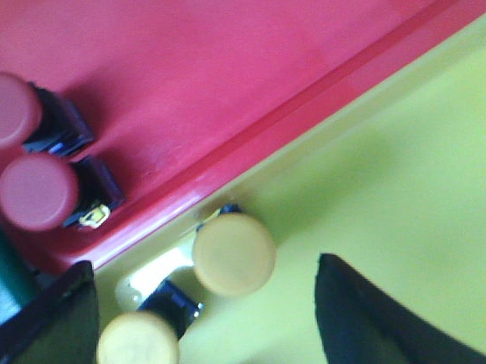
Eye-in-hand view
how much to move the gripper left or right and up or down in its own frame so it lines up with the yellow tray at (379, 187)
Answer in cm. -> In the end effector's frame, pointing the fingers straight at the yellow tray at (379, 187) calls for a shift of 10.2 centimeters to the right and 2.9 centimeters down.
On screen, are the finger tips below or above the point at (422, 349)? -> In the photo, the finger tips are above the point at (422, 349).
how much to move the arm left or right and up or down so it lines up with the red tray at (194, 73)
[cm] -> 1.0 centimeters to the left and 3.4 centimeters up to line up with the red tray at (194, 73).
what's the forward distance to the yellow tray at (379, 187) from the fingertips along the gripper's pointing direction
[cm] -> Approximately 14.4 centimeters.
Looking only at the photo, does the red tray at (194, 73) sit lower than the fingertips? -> No.
